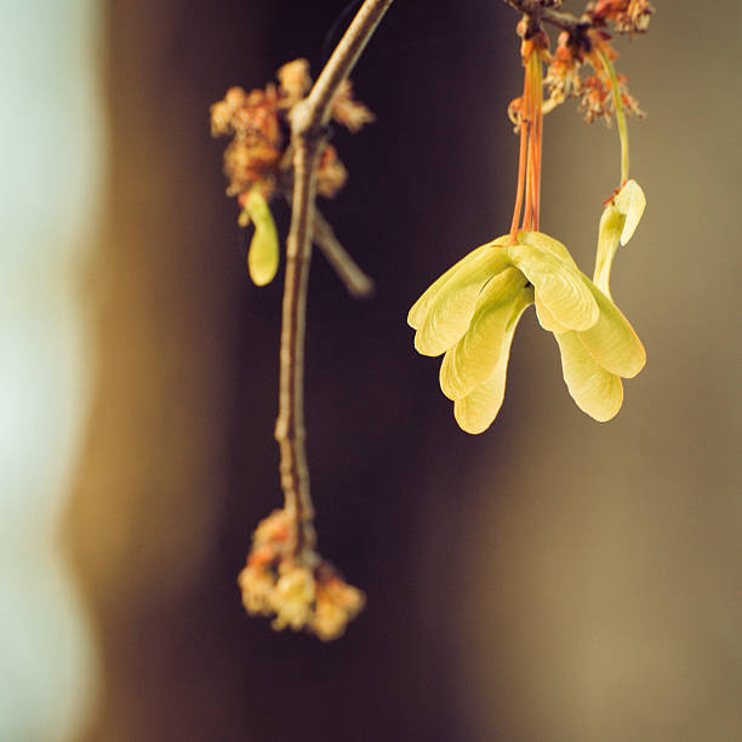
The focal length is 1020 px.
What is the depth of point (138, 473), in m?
0.157
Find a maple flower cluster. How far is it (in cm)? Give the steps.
Location: (272, 154)
Edges: (250, 275), (296, 60)
Apparent size = √((296 - 250)² + (275 - 60)²) = 220 px
Physical size ≈ 2.5 cm
Depth = focal length × physical size / apparent size = 1020 × 2.5 / 220 = 11.6 cm
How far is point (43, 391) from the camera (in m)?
0.152
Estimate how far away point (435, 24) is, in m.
0.119
